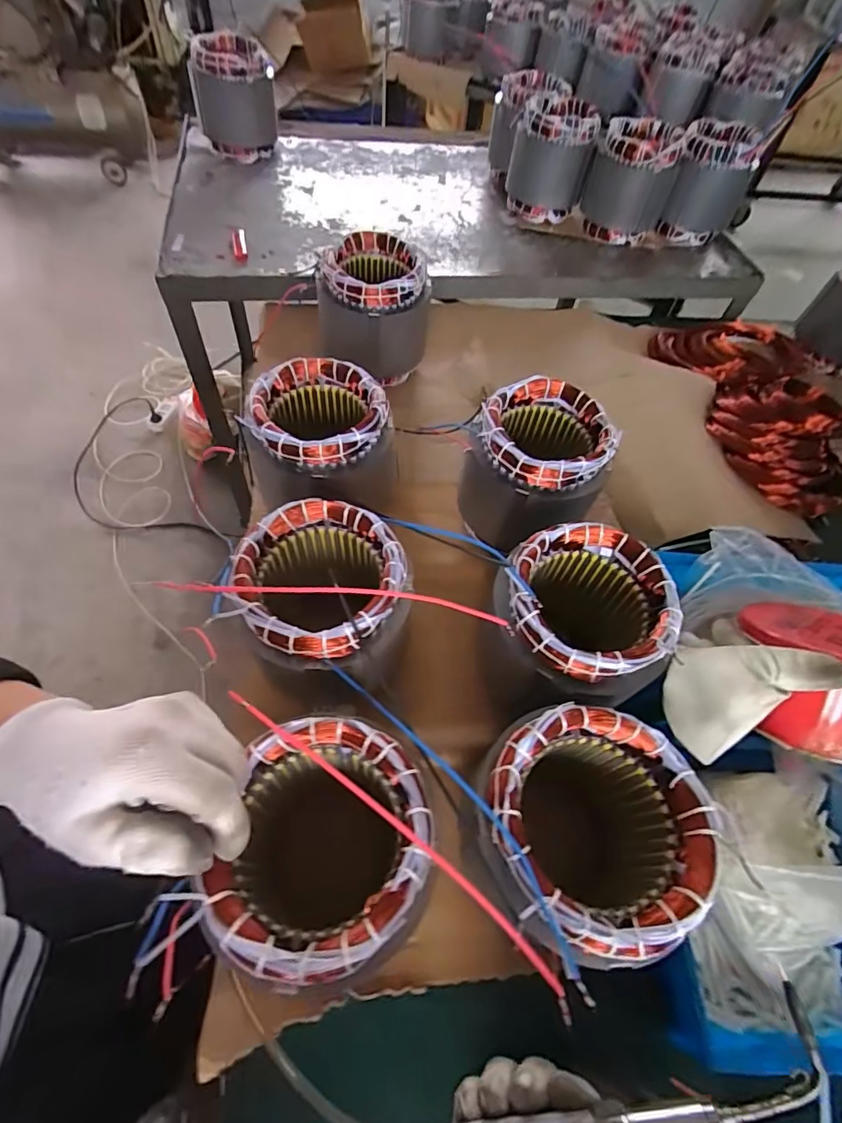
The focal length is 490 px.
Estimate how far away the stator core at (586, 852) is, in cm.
36.6
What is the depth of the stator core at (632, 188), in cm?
96.5
